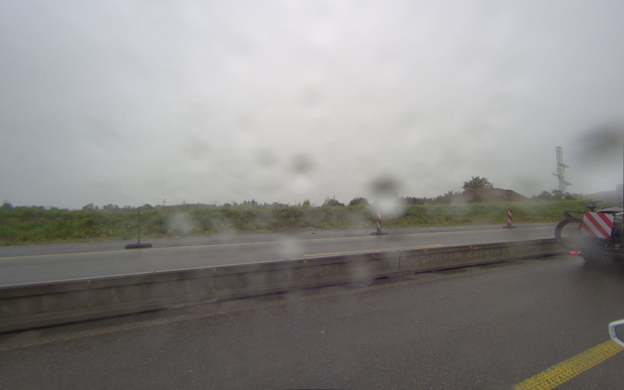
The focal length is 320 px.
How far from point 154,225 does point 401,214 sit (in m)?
19.1

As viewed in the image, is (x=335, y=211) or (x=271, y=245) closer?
(x=271, y=245)

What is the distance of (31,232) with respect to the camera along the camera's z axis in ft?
49.4

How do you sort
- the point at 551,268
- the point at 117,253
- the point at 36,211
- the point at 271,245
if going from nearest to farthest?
the point at 551,268
the point at 117,253
the point at 271,245
the point at 36,211

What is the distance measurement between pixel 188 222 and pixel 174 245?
881 cm

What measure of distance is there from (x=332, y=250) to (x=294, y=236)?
13.6 ft

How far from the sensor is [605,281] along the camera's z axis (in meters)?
6.34

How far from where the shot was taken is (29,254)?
8.58 m

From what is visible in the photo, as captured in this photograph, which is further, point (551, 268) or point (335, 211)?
point (335, 211)

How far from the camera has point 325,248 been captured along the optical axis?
1000 cm

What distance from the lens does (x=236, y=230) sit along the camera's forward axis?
18288 mm

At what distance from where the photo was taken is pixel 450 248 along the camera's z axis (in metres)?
7.44

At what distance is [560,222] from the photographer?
6.47 m

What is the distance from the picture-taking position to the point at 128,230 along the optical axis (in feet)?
54.7

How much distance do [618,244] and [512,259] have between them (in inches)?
70.6

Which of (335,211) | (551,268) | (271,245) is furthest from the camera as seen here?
(335,211)

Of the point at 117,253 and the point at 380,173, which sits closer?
the point at 117,253

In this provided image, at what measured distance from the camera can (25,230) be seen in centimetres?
1476

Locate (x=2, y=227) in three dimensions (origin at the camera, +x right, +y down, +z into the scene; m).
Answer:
(-14.54, 1.33, 14.92)

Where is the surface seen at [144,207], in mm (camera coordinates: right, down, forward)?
(-11528, 673, 21668)

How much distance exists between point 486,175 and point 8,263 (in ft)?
77.3

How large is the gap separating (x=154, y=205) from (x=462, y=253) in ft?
69.4

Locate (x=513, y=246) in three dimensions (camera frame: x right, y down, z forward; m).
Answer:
(4.44, 1.05, 7.14)
